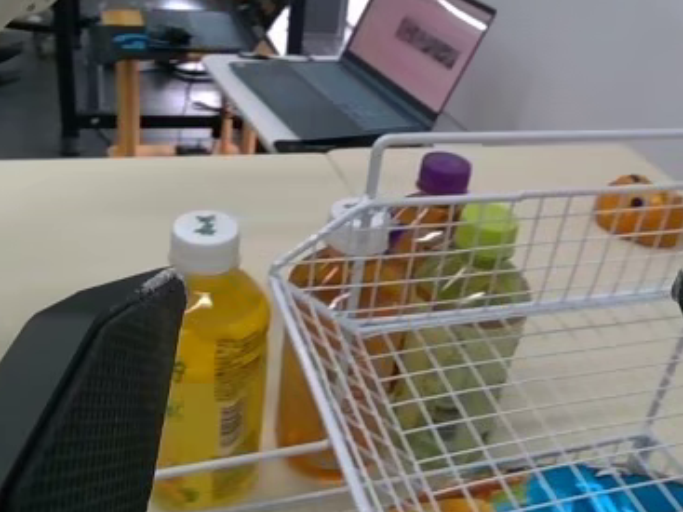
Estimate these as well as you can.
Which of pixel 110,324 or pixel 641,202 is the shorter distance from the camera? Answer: pixel 110,324
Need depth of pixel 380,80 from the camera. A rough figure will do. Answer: 121 cm
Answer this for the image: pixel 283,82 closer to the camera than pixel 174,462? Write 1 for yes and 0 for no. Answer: 0
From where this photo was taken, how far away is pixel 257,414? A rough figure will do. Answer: 37 cm
